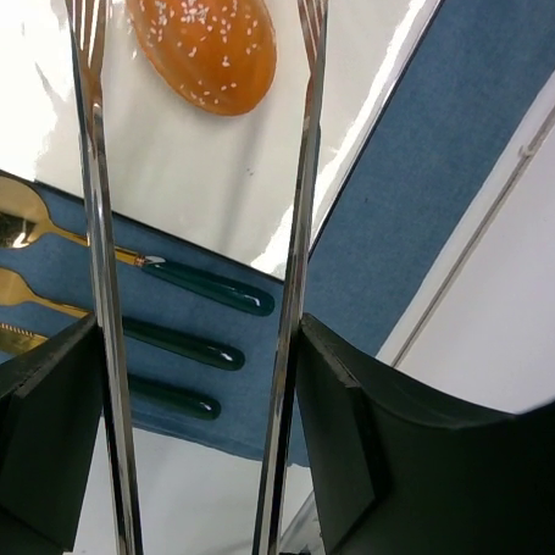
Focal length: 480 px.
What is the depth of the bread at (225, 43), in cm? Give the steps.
Actual size ≈ 5.8 cm
Opposite edges: (138, 43), (275, 43)
Size in the image = 275 - 138 = 137 px
Distance = focal length · actual size / size in the image = 480 · 5.8 / 137 = 20.3 cm
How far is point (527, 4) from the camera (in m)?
0.240
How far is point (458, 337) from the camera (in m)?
0.315
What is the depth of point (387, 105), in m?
0.249
